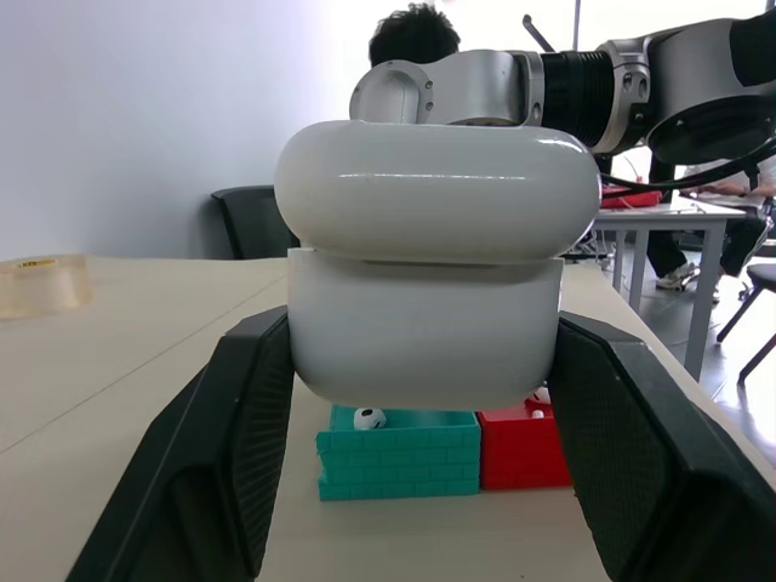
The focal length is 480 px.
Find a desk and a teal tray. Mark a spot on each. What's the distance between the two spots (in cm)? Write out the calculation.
Desk: pixel (135, 363), depth ≈ 39.3 cm
Teal tray: pixel (400, 456), depth ≈ 21.4 cm
Gap across the image ≈ 21.5 cm
Depth gap = 39.3 - 21.4 = 17.9 cm
Total distance = √(gap across the image² + depth gap²) = √(21.5² + 17.9²) = 28.0 cm
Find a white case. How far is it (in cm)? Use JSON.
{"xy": [428, 255], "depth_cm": 7.9}
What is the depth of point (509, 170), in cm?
7.4
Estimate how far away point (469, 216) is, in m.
0.07
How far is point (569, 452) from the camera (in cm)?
8.5
